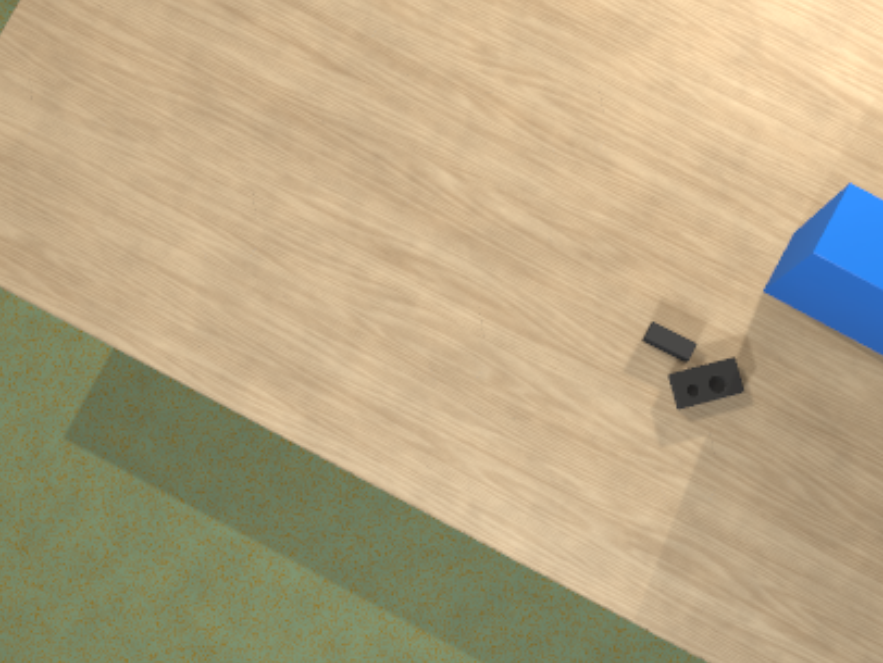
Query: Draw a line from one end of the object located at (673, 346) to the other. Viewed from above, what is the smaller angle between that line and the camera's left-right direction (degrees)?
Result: 27
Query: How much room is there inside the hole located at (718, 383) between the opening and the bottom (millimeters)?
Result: 11
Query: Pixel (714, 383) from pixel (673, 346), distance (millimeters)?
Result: 58
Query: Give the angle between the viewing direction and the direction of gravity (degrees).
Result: 9
